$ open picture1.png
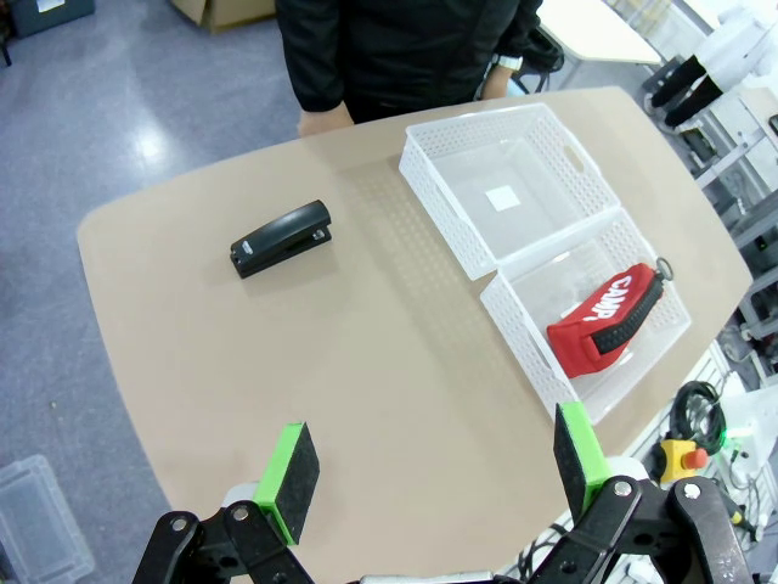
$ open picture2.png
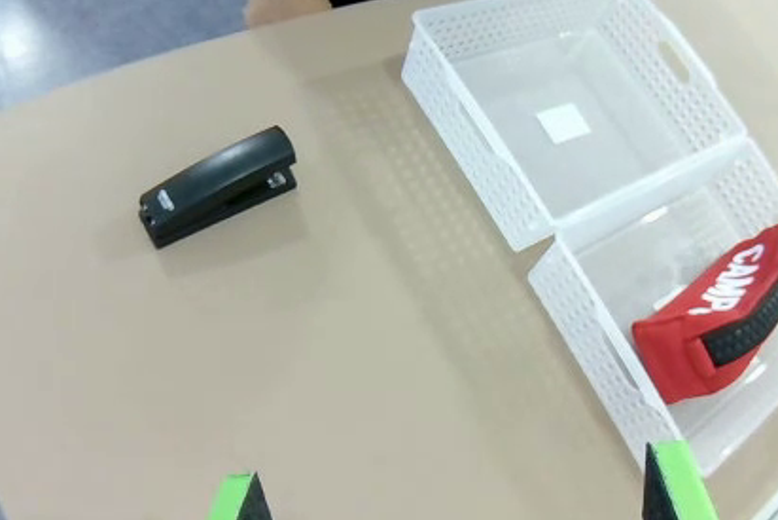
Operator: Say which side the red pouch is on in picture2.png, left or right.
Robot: right
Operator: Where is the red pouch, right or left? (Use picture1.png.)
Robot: right
